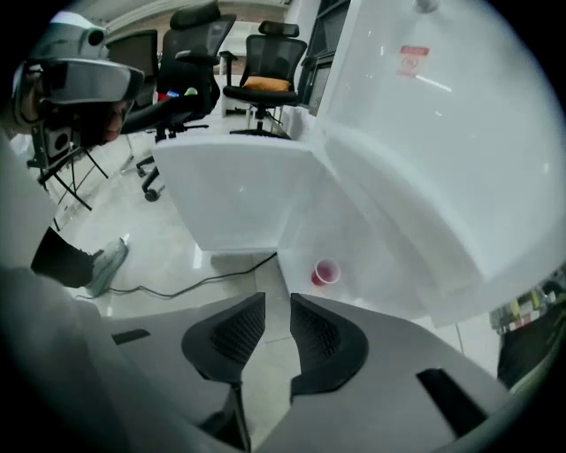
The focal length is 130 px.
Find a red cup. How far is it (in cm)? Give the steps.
Pixel: (324, 273)
Endpoints: (325, 258), (325, 285)
Apparent span = 285 - 258 = 27 px
Actual span: about 7.9 cm
Depth = focal length * actual span / apparent span = 130 * 7.9 / 27 = 38.0 cm
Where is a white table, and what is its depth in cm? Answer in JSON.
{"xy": [240, 190], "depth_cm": 26.3}
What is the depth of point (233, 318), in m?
0.07
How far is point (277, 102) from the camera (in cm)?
66.9
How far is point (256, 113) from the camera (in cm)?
83.8
